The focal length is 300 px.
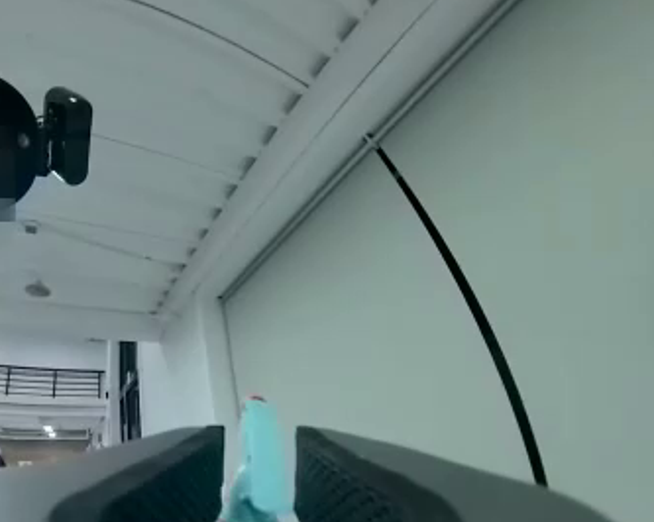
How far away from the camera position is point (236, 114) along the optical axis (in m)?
1.548

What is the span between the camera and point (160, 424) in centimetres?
277.4

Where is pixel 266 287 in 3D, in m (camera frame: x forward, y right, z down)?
(2.067, -0.428, 0.188)

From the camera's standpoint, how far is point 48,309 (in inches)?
86.71

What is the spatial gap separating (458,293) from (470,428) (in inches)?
20.20

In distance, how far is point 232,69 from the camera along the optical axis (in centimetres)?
133.5

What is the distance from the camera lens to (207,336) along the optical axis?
2.264m

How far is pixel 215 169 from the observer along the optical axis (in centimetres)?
179.1

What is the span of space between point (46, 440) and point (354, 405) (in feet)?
22.669

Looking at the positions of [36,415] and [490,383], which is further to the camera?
[36,415]

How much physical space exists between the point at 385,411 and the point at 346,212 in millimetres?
1024

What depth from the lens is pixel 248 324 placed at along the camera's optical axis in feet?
7.041

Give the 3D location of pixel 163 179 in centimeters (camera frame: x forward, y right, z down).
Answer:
(168.7, -102.3, -55.1)

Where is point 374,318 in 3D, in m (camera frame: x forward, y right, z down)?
(1.414, 0.228, 0.272)

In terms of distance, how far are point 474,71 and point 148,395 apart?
4508 mm

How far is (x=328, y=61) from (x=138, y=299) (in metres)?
2.759

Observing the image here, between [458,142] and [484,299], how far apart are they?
2.184 ft

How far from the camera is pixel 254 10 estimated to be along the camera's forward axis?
3.756 feet

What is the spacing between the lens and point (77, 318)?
241.4cm

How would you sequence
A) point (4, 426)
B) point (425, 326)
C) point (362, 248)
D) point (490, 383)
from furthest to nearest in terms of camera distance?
1. point (4, 426)
2. point (362, 248)
3. point (425, 326)
4. point (490, 383)

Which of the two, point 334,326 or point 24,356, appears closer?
point 334,326

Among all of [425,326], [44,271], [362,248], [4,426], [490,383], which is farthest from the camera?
[4,426]

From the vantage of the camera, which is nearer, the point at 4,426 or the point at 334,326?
the point at 334,326
